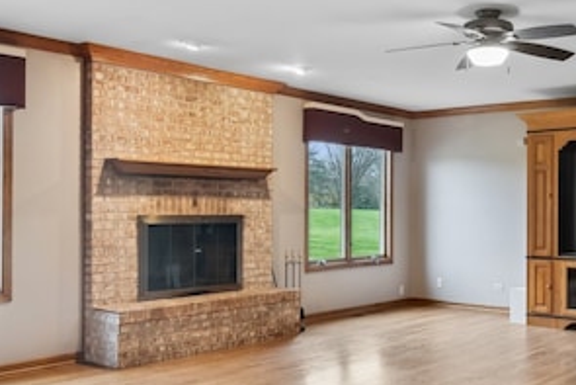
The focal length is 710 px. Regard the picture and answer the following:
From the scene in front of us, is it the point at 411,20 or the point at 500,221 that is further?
the point at 500,221

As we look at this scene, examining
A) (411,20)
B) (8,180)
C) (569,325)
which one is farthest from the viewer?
(569,325)

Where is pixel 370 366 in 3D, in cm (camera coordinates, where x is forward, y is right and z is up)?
(565, 66, -140)

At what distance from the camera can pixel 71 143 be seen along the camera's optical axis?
6.28 metres

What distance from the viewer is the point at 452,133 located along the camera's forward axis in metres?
9.01

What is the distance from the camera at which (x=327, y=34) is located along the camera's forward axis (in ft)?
17.9

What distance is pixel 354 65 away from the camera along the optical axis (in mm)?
6549

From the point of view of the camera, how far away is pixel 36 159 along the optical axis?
20.0 feet

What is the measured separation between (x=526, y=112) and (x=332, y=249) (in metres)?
2.78

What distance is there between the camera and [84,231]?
633cm

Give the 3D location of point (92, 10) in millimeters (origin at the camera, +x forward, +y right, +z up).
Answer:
(5152, -1269, 1214)

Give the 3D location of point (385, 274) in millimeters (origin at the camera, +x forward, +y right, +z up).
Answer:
(9015, 1262, -1055)

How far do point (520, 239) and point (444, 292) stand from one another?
1.28m

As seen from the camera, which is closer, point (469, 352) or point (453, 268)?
point (469, 352)

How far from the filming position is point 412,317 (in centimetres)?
822

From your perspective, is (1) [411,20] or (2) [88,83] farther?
(2) [88,83]

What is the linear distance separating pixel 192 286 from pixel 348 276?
2.26m

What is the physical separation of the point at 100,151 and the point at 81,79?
0.61 meters

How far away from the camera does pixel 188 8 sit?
4.99 metres

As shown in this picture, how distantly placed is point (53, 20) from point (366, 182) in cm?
448

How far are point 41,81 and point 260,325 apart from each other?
9.29 ft

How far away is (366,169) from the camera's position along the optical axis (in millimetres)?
8958

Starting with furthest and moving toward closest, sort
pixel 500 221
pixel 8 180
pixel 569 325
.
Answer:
1. pixel 500 221
2. pixel 569 325
3. pixel 8 180
